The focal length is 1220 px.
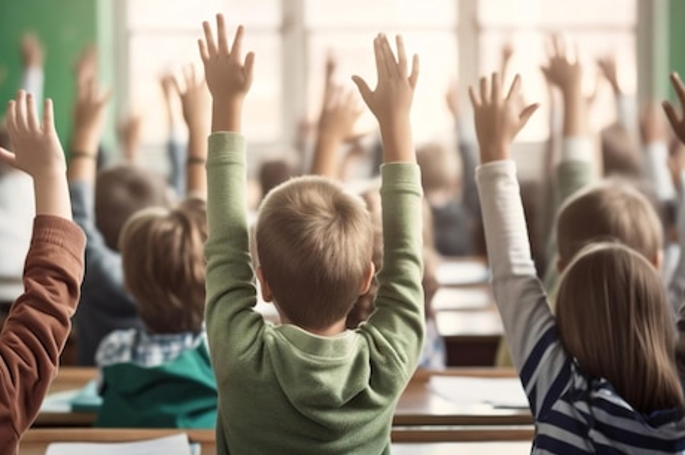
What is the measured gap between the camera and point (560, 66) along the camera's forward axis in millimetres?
2457

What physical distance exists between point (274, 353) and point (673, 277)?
1.46 metres

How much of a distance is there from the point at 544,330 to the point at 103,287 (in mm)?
1372

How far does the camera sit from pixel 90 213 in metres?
2.59

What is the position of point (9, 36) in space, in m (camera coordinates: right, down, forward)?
(-1.96, -1.13, 7.11)

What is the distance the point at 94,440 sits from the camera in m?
2.02

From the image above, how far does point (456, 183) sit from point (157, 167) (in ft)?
9.30

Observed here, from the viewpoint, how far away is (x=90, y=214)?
2595 mm

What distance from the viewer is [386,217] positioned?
1.66m

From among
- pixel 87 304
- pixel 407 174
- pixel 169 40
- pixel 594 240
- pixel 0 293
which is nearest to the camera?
pixel 407 174

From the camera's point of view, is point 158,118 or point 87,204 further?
point 158,118

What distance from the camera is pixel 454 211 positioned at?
487 centimetres

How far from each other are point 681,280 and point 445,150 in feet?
7.27

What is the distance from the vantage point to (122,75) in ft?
24.5

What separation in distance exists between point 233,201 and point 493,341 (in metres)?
1.75

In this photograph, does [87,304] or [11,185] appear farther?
[11,185]

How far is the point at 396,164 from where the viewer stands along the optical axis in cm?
167

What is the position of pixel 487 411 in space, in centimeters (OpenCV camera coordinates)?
(26, 34, 223)

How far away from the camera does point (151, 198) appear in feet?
10.5

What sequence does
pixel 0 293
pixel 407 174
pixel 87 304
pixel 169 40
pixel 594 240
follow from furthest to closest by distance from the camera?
pixel 169 40, pixel 0 293, pixel 87 304, pixel 594 240, pixel 407 174

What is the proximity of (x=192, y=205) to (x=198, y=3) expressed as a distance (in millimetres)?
5346

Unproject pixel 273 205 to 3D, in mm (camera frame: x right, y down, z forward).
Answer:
(-93, -29, 1633)

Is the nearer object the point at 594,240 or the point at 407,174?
the point at 407,174
